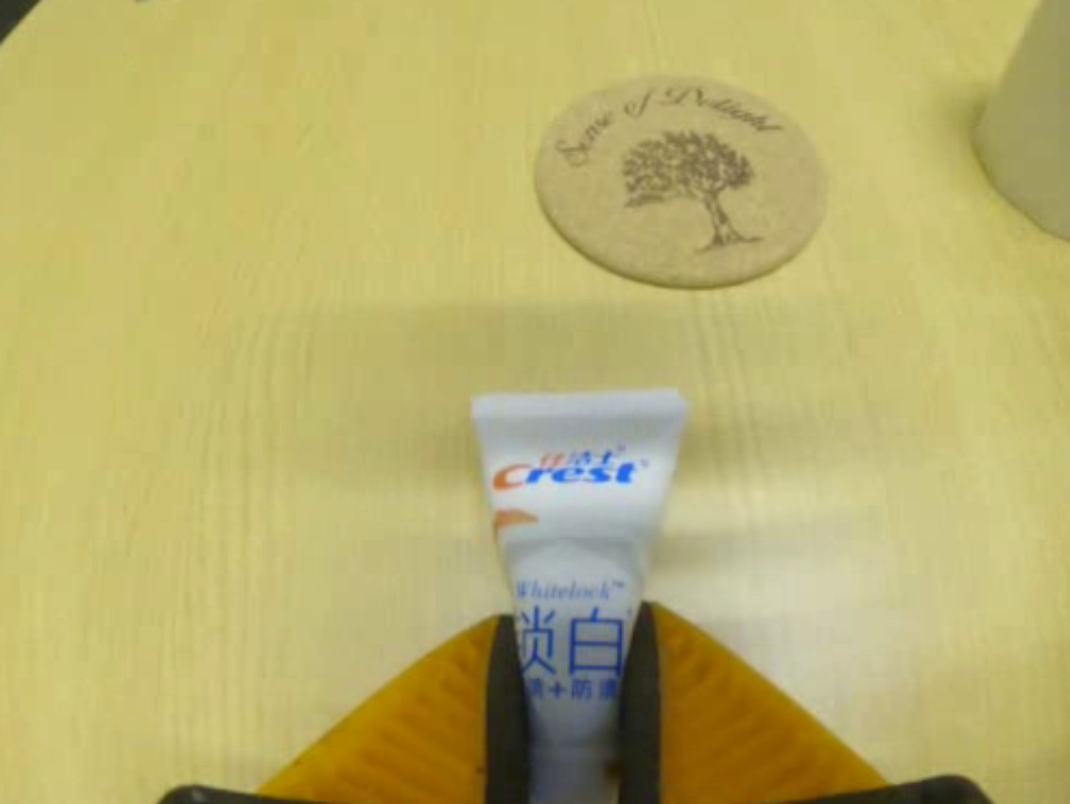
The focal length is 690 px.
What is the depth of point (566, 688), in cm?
10.2
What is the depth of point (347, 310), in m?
0.190
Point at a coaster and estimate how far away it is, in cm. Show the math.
Pixel: (674, 159)
Opposite edges: (536, 182), (824, 182)
Size in the image = 824 - 536 = 288 px
Real size ≈ 9.3 cm
Depth = focal length × real size / size in the image = 690 × 9.3 / 288 = 22.3 cm
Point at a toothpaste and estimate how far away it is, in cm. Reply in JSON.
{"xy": [579, 451], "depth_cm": 13.8}
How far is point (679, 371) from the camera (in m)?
0.180
